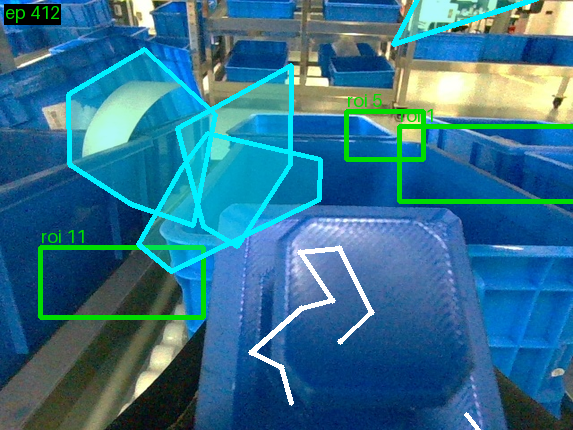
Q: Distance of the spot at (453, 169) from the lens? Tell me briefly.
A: Estimated at 49.0cm.
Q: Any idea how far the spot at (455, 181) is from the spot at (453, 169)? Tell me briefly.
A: roughly 1.9cm
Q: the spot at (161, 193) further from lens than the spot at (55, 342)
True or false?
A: True
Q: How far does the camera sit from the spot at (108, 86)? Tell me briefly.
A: Around 61.0cm.
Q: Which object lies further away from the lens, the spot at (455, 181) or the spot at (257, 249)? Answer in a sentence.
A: The spot at (455, 181) is further.
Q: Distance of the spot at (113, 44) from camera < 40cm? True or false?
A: False
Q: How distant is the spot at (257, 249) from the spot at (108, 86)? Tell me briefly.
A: Somewhere around 66.9cm.
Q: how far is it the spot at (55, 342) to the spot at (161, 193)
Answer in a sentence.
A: They're about 36.4cm apart.
